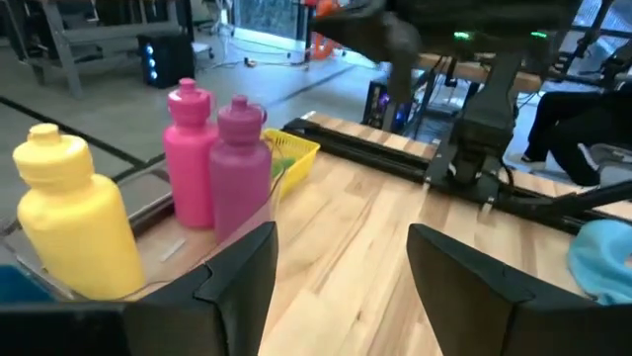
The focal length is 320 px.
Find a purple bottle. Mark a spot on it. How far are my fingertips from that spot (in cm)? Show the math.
Where the fingertips would meet: pixel (347, 237), depth ≈ 11.0 cm
Purple bottle: pixel (240, 152), depth ≈ 35.1 cm
Forward = object depth - fingertip depth = 35.1 - 11.0 = 24.1 cm
Right of the fingertips ≈ -9.5 cm
Down from the fingertips ≈ -5.0 cm
Total distance = √(forward² + right² + down²) = √(24.1² + (-9.5)² + (-5.0)²) = 26.4 cm
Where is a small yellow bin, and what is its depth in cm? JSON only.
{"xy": [297, 148], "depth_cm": 60.0}
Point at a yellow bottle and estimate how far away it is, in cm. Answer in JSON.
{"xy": [71, 209], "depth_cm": 25.3}
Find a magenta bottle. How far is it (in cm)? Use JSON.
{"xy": [190, 137], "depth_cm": 37.4}
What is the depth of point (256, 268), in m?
0.078
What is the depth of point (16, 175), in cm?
192.4
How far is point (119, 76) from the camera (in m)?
3.519
